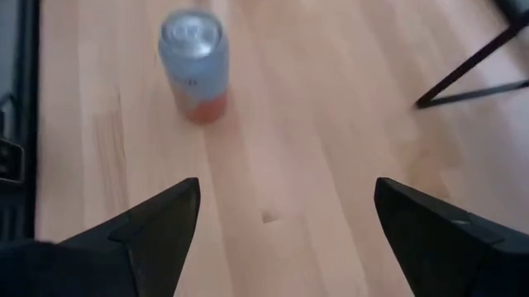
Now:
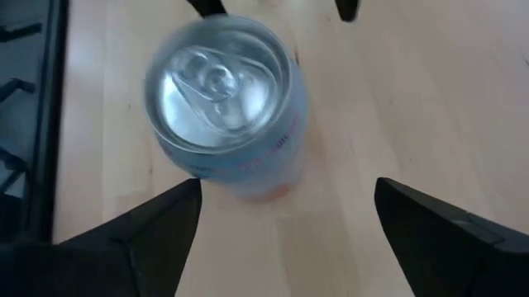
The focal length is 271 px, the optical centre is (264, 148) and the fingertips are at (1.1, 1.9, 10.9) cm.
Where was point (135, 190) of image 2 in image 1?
[108, 111]
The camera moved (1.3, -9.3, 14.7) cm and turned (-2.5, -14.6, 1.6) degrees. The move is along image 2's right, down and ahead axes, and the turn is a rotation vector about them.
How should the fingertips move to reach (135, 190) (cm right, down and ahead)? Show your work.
In image 1: (108, 111)
Lens distortion: small
Without the rotation = (108, 111) rotated by (2.5, 14.6, -1.6) degrees = (188, 106)
Parallax in y = 106 − 190 = -84 px
Pixels from centre = 106 − 148 = -42 px
Depth = (focal length × move down − pixels from centre × move ahead) / parallax = (271 × (-9.3) − (-42) × 14.7) / (-84) = (-2520.3 − (-617.4)) / (-84) = -1902.9 / (-84) = 22.7 cm
Right of the camera = (x − centre x) × depth / focal length = (135 − 264) × 22.7 / 271 = -10.8 cm
Down from the camera = (y − centre y) × depth / focal length = (190 − 148) × 22.7 / 271 = 3.5 cm
Offset = (right, down, depth) − fingertips = (-10.8, 3.5, 22.7) − (1.1, 1.9, 10.9) = (-11.9, 1.6, 11.8) cm
Between the fingers? no
